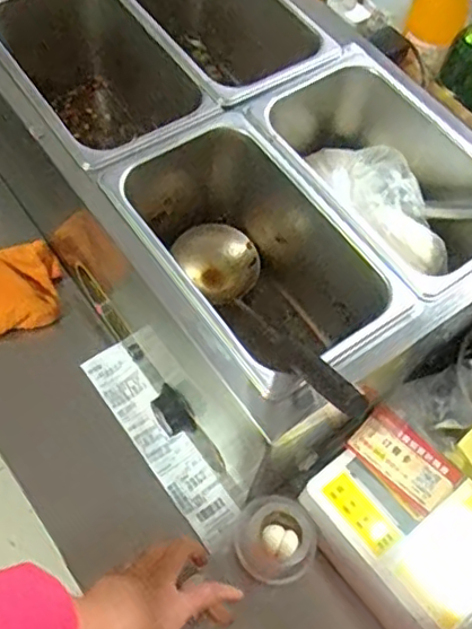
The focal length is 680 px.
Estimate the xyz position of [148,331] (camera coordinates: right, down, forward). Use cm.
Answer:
(-10.4, 2.0, 79.9)

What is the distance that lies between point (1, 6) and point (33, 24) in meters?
0.038

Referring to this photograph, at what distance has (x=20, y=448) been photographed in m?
1.215

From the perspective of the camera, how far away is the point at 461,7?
787 mm

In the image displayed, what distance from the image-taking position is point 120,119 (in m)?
0.861

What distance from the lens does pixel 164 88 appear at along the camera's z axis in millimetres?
865

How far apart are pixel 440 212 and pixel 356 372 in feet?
0.760

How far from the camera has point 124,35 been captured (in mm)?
801

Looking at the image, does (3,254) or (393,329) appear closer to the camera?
(393,329)

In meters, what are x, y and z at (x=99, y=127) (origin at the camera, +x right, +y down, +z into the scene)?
(-0.172, -0.236, 0.843)

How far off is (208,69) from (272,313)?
1.283ft

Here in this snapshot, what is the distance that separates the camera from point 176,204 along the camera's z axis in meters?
0.693

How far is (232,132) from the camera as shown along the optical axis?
0.644m

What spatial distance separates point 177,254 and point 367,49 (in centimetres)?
30.8

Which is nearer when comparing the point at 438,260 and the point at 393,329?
the point at 393,329

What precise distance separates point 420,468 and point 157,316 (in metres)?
0.358

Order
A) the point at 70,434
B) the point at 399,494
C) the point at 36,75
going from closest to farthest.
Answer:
the point at 399,494
the point at 36,75
the point at 70,434

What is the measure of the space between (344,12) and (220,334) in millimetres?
450

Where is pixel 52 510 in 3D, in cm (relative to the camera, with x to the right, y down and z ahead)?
(-32.0, 34.1, 117.4)

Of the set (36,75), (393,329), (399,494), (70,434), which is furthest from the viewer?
(70,434)

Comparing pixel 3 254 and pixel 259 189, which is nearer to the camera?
pixel 259 189

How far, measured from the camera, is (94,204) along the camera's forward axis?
2.018ft

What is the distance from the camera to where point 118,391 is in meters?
0.742
